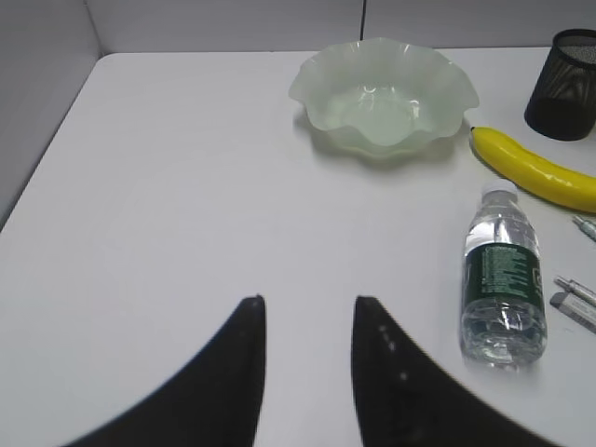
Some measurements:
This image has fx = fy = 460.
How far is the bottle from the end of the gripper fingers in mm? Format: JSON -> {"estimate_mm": 264}
